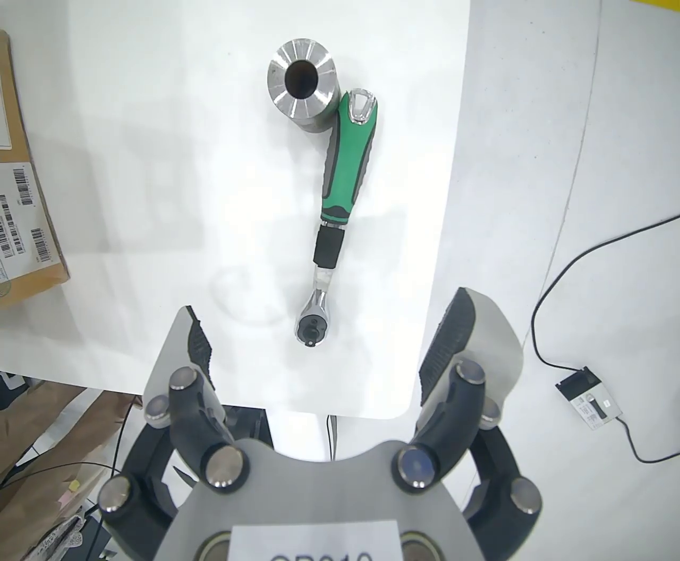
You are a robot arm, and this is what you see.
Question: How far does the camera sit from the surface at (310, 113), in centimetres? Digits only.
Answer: 14.0

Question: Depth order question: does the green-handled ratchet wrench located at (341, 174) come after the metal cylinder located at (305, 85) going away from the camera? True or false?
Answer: true

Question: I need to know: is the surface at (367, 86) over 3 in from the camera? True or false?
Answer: true

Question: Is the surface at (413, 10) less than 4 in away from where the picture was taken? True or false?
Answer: false

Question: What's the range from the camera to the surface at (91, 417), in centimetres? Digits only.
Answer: 80.6

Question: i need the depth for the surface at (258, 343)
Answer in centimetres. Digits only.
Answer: 27.7

